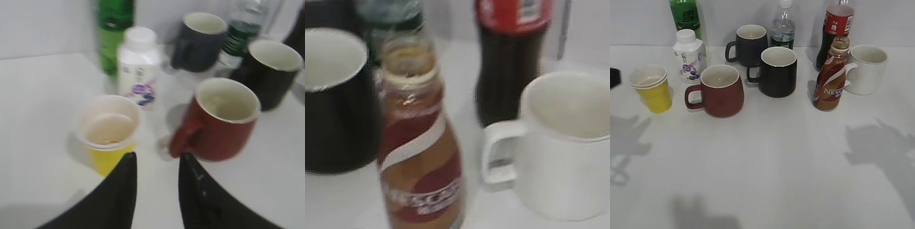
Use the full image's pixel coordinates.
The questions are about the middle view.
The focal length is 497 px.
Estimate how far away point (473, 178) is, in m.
0.386
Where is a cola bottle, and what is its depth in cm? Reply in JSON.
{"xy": [511, 23], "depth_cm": 35.3}
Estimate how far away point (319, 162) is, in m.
0.373
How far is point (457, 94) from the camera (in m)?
0.476
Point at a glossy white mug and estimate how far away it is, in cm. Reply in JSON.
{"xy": [573, 146], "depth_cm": 31.4}
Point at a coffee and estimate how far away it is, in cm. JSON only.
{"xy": [419, 156], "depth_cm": 28.1}
